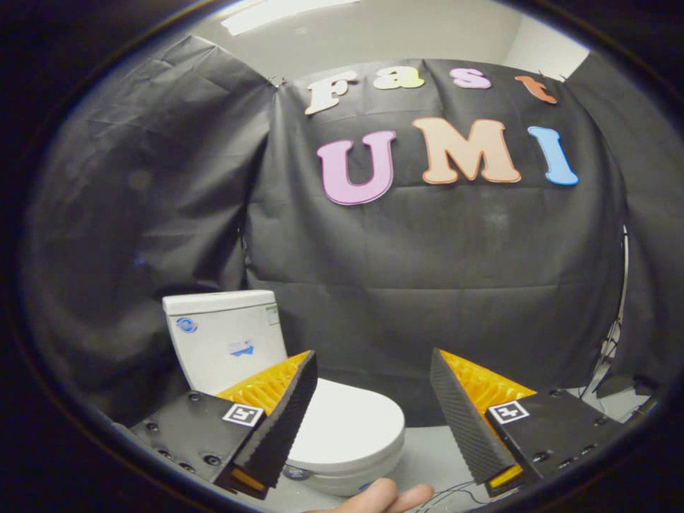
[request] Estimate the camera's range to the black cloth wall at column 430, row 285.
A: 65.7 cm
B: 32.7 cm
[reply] A
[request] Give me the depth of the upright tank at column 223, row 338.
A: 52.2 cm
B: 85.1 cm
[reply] A
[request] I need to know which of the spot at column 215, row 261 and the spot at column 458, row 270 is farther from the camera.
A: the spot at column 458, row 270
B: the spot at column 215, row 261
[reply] B
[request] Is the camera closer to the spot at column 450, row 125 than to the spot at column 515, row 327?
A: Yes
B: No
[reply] B
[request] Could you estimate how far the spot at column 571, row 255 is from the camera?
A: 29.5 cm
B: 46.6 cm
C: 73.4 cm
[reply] B
